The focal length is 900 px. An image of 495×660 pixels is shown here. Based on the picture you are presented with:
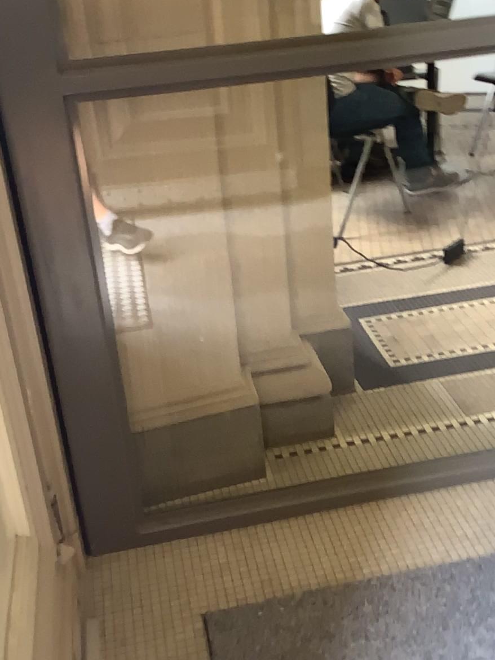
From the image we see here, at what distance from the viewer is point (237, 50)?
73.2 inches

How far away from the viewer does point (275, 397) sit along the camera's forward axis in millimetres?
2539

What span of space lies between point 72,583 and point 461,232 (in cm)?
258

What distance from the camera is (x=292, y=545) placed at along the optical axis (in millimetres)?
2221

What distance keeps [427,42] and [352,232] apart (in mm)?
2213

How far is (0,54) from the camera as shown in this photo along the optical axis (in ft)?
5.62

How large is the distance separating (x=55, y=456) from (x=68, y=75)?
83 centimetres

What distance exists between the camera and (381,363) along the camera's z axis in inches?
116

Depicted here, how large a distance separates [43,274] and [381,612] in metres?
1.04

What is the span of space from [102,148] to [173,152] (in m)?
0.18

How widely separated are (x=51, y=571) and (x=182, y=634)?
388 millimetres

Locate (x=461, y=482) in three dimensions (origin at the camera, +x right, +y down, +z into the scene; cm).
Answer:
(57, 40, 238)

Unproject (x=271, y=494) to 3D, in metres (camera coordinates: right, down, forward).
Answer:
(0.06, 0.43, 2.38)

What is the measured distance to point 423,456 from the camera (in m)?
2.45

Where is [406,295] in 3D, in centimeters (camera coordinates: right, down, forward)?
(62, -13, 345)

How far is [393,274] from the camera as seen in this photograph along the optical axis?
363 centimetres

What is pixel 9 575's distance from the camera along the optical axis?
53.6 inches

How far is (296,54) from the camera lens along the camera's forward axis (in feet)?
6.10
